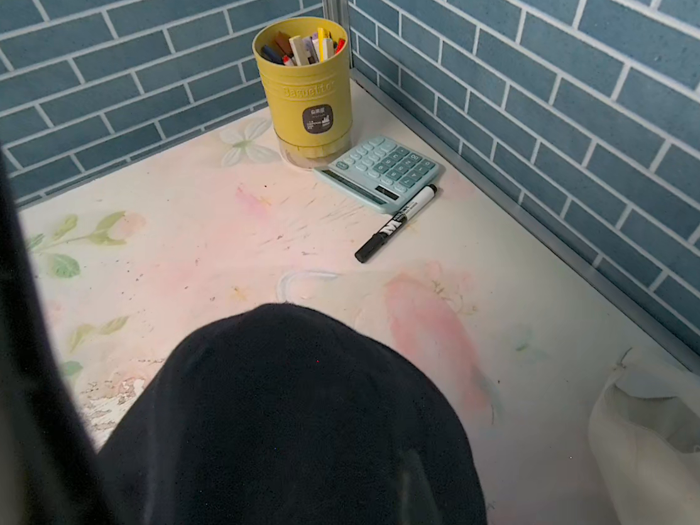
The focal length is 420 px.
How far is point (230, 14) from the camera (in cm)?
65.2
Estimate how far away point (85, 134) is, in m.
0.624
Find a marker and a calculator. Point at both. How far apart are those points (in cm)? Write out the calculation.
Marker: at (428, 191), depth ≈ 57.1 cm
Calculator: at (382, 171), depth ≈ 58.4 cm
Difference across the image ≈ 6.8 cm
Depth difference = 58.4 - 57.1 = 1.3 cm
Straight-line distance = √(difference across the image² + depth difference²) = √(6.8² + 1.3²) = 6.9 cm
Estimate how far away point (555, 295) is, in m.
0.494
